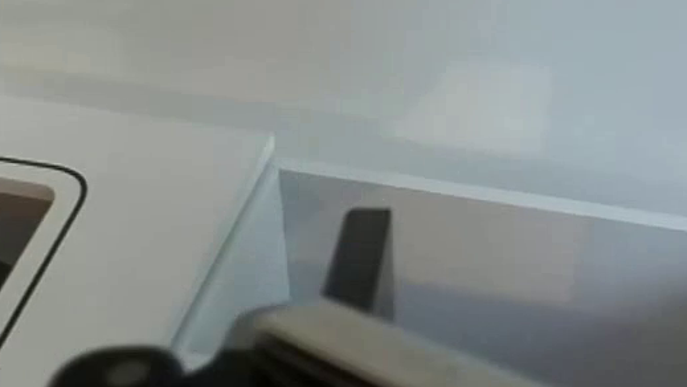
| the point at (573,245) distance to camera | 0.416 m. |
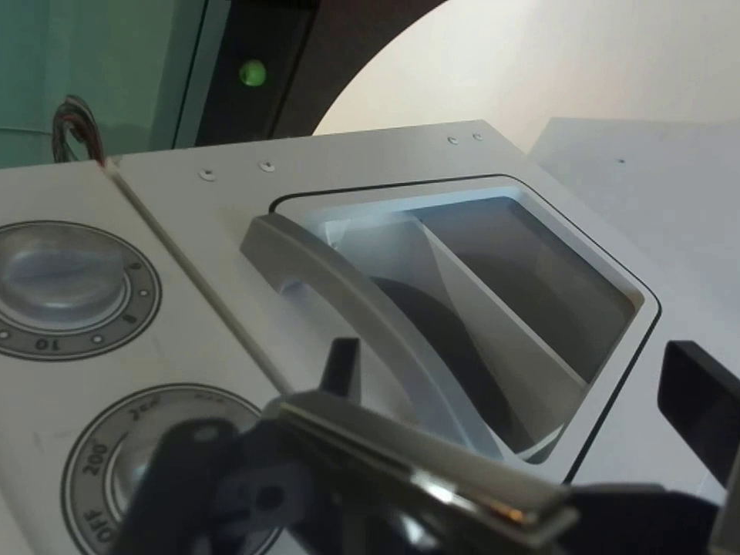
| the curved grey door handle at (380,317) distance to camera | 0.185 m. |
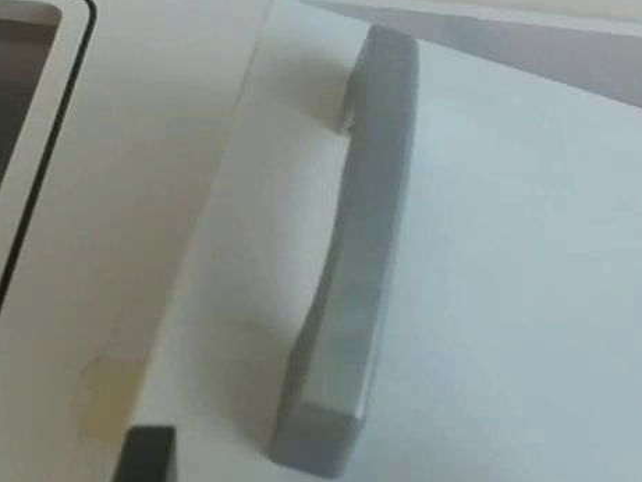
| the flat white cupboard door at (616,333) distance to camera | 0.225 m. |
